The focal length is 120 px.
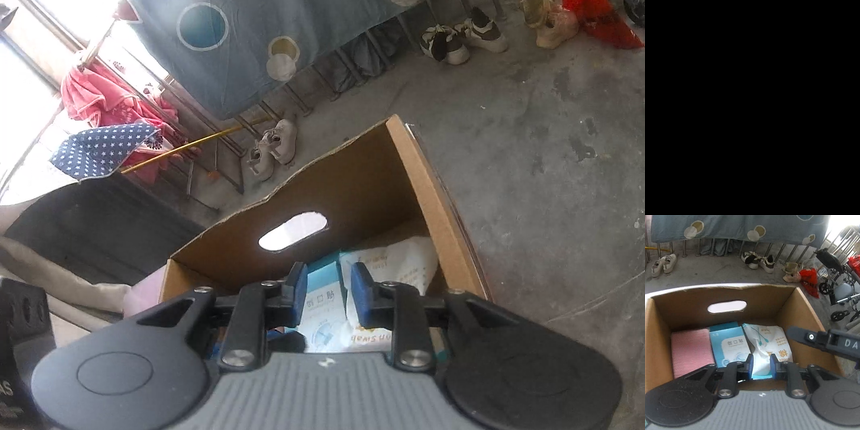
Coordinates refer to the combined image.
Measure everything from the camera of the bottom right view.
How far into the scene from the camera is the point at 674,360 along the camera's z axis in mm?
169

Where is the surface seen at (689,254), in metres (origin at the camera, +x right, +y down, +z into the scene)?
(-0.650, -0.688, 1.001)

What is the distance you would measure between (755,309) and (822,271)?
1.424 m

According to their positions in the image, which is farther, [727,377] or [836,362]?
[836,362]

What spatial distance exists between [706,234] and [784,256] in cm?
88.0

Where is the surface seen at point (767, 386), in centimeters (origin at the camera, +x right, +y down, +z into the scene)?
(2.7, 12.1, 21.0)

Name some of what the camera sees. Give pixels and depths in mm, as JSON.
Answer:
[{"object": "concrete floor", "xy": [721, 271], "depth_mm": 989}, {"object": "blue-and-white plaster pack", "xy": [731, 345], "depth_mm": 215}, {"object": "pink folded cloth", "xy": [692, 352], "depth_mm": 185}, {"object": "white swab bag", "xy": [769, 345], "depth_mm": 227}]

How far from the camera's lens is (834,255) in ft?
3.967

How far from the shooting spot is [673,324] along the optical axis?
200 millimetres

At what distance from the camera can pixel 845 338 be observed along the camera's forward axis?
9.6cm

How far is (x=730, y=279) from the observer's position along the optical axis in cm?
97.3

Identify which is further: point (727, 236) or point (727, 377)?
point (727, 236)

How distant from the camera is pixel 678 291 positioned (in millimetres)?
152

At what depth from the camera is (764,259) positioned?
110.1 cm

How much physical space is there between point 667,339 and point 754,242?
47.30 inches

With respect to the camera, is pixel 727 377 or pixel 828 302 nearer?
pixel 727 377

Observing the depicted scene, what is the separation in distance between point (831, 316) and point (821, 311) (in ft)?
0.368

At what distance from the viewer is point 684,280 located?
84.0cm
